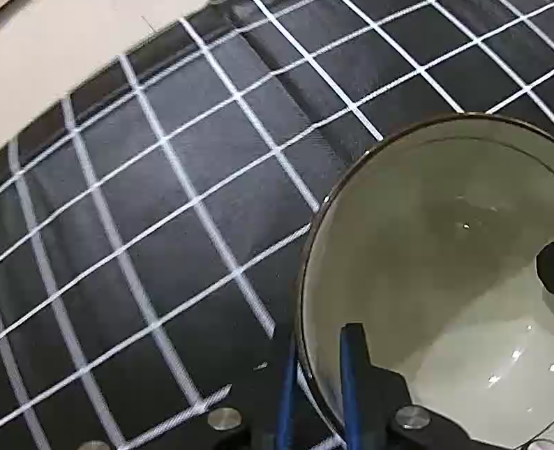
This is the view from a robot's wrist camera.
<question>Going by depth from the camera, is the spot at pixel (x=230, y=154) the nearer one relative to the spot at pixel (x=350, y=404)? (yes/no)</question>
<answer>No.</answer>
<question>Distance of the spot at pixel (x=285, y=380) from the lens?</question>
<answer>9.2 centimetres.</answer>
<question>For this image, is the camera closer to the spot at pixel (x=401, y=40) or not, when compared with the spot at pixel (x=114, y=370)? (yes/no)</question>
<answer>No.</answer>
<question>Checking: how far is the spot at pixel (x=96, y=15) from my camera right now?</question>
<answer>96.0 centimetres.</answer>
